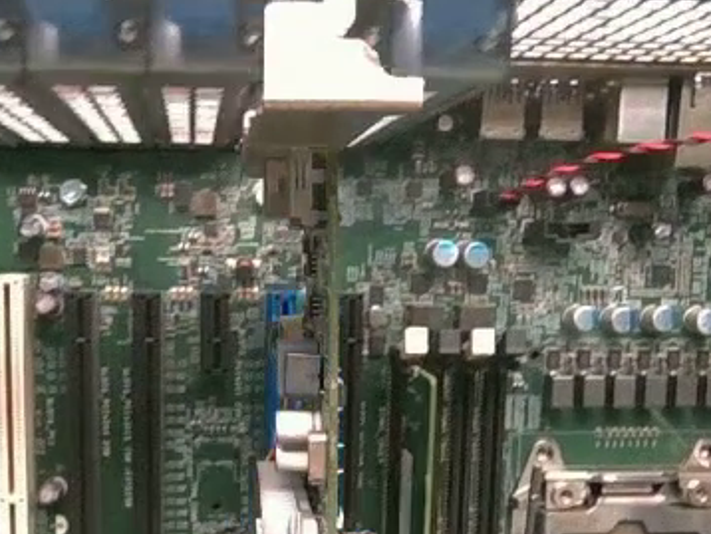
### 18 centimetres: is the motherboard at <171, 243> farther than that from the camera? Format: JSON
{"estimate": true}

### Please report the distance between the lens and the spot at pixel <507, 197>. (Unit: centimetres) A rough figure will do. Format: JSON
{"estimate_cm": 24}

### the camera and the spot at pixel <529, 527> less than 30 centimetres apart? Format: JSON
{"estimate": true}

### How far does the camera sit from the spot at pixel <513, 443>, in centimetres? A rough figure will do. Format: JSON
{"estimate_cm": 26}

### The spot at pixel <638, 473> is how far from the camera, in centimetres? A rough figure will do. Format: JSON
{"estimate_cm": 26}

